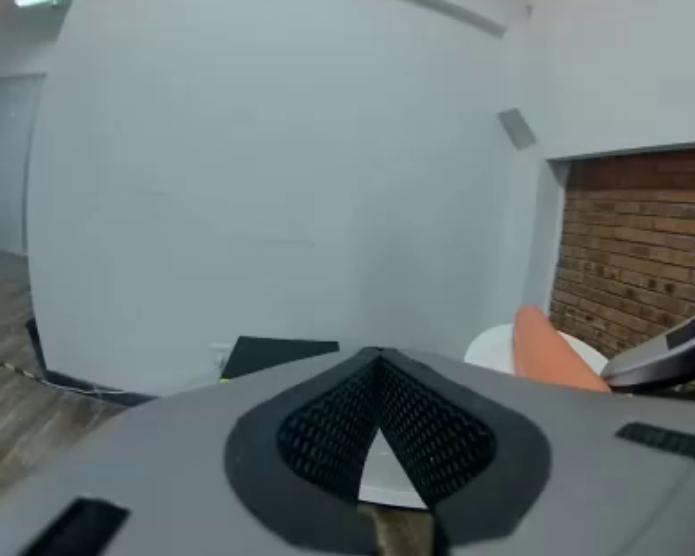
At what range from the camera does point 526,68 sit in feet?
2.87

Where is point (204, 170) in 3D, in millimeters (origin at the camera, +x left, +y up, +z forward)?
(561, 390, 929)

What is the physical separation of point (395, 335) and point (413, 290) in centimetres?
22.7

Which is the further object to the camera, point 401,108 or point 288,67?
point 401,108

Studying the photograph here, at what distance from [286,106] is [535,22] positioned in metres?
1.44

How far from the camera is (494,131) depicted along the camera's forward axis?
106.9cm

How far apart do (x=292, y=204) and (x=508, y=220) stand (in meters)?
1.05

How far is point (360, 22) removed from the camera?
32.72 inches

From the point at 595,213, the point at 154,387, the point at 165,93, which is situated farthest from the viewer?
the point at 154,387

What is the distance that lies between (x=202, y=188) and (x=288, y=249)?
0.41 metres

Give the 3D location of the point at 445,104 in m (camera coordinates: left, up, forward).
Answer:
(-0.441, 0.770, 0.997)

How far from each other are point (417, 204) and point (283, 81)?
763 millimetres

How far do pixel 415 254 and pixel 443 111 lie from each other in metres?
0.67

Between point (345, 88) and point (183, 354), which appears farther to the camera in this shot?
point (183, 354)

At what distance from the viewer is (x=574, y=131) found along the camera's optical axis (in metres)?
0.84

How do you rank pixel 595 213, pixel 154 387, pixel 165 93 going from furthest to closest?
1. pixel 154 387
2. pixel 595 213
3. pixel 165 93

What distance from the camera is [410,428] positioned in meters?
0.10

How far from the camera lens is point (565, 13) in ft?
2.16

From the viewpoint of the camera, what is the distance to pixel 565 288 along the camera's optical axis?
43.67 inches

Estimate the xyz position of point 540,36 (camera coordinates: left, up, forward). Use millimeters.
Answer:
(-1012, 1216, 836)

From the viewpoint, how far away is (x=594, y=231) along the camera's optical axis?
0.94 meters

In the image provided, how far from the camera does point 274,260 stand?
3.515 feet

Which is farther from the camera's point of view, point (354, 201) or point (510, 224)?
point (510, 224)
